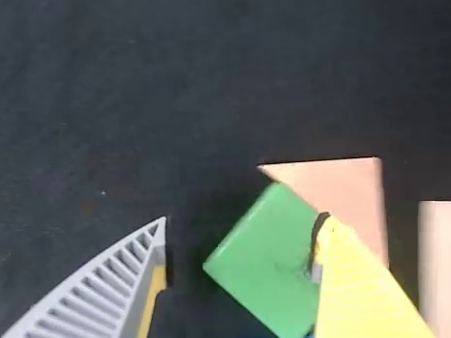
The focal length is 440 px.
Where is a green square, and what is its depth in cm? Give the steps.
Position in the image: (266, 266)
Edges: (246, 308), (313, 230)
Apparent size = √((313 − 246)² + (308 − 230)²) = 103 px
Physical size ≈ 3.1 cm
Depth = focal length × physical size / apparent size = 440 × 3.1 / 103 = 13.2 cm
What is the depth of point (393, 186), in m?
0.136
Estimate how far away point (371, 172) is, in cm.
13.5
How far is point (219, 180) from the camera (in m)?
0.138
